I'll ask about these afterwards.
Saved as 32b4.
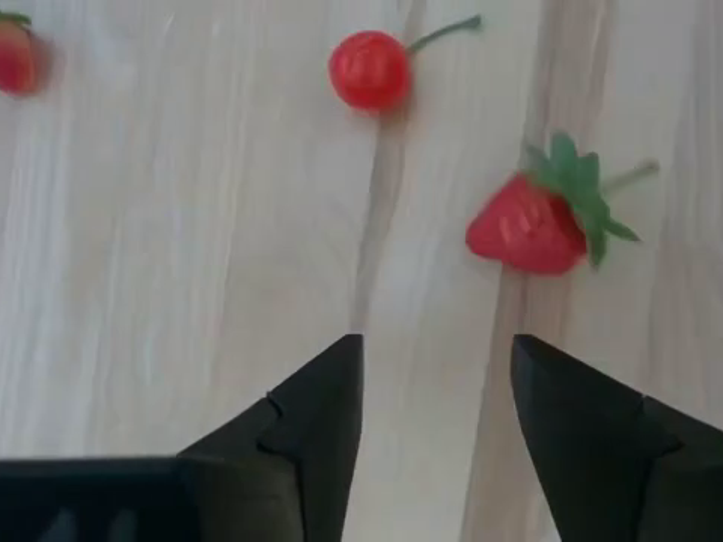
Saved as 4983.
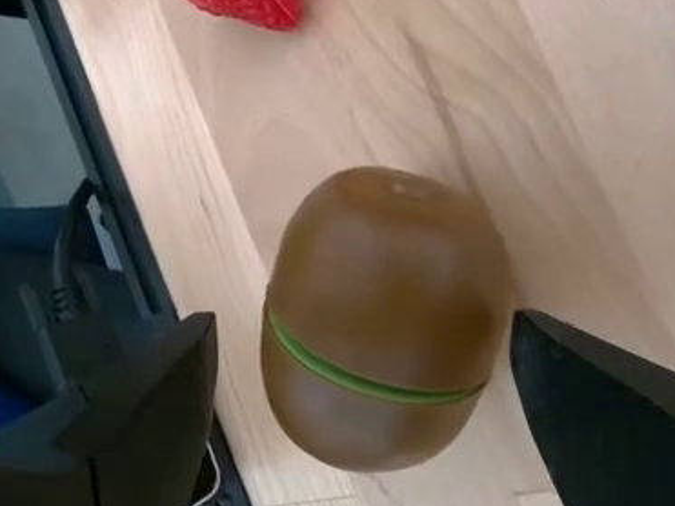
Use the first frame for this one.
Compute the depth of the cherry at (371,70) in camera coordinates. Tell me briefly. Approximately 14.7 centimeters.
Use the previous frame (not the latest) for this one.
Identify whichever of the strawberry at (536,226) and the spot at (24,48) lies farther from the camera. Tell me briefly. The spot at (24,48) lies farther out.
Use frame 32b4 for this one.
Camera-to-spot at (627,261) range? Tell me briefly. 14.8 centimeters, roughly.
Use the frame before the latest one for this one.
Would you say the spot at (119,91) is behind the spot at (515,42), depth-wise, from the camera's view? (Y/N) Y
